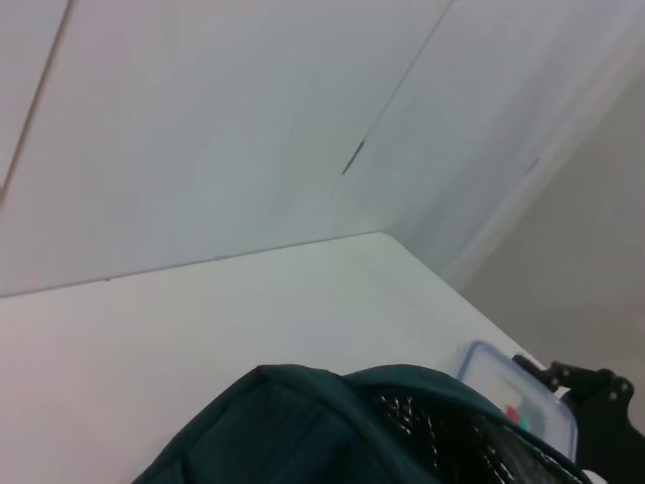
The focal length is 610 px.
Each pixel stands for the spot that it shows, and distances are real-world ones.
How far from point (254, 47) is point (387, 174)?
363 mm

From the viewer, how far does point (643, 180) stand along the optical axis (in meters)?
1.473

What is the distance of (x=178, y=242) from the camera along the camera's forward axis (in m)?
0.536

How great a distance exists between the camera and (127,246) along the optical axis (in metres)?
0.488

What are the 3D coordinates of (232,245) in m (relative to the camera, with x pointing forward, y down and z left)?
(0.610, 0.001, 0.084)

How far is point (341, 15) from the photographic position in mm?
476

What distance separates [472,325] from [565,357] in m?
0.947

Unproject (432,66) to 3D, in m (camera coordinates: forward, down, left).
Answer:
(0.643, -0.187, -0.121)

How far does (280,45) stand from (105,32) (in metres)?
0.145

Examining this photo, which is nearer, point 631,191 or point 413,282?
point 413,282

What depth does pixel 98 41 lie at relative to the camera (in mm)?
340

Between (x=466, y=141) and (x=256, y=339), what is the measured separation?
49.1 cm

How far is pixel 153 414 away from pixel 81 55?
234 mm

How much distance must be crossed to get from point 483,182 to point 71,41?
2.907 ft

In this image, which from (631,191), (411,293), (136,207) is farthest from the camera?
(631,191)

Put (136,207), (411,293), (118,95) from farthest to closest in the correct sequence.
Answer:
(411,293) → (136,207) → (118,95)

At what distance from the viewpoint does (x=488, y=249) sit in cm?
160.3

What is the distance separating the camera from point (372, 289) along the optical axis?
2.457ft

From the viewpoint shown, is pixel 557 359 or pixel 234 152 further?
pixel 557 359

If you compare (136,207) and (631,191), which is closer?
(136,207)

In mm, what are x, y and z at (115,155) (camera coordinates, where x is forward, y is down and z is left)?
(409, -59, 133)

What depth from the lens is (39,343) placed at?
41.6cm

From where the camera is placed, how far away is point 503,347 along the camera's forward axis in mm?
815
